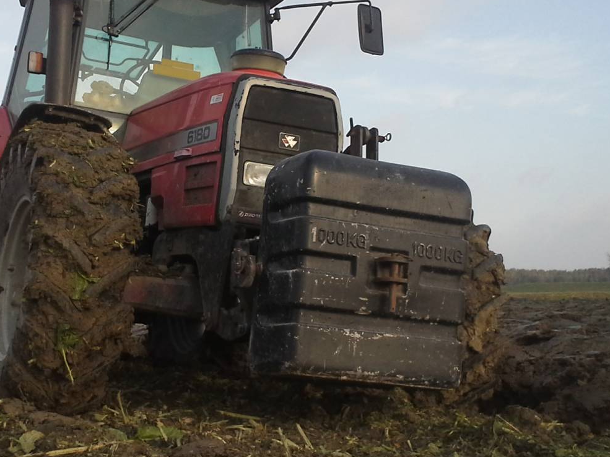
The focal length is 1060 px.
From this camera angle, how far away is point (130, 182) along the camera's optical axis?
4.96m

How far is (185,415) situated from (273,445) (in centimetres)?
81

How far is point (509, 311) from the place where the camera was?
481 inches

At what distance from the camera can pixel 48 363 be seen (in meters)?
4.63

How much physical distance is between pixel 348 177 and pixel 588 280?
35765 mm

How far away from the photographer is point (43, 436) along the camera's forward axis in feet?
13.8

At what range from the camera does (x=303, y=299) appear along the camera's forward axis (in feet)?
14.7

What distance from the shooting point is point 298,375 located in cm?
447

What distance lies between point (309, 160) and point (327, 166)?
0.28ft

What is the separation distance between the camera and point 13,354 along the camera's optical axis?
15.8 ft

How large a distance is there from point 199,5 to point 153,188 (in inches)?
54.3

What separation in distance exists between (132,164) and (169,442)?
1457mm

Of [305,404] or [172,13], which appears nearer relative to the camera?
[305,404]

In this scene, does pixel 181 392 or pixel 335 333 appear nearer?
pixel 335 333

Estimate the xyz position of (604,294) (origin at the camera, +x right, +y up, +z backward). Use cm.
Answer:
(583, -129, -2128)

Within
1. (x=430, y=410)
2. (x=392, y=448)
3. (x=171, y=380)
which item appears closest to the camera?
(x=392, y=448)

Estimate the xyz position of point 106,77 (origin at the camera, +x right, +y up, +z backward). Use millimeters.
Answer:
(-1182, 900, -6226)

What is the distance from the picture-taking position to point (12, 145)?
5.54 metres

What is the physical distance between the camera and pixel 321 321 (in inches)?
178

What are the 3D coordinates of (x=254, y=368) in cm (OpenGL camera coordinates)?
(-22, -61, -461)

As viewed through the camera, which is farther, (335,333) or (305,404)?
(305,404)

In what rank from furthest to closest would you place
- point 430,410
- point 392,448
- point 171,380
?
1. point 171,380
2. point 430,410
3. point 392,448

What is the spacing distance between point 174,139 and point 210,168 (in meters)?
0.44
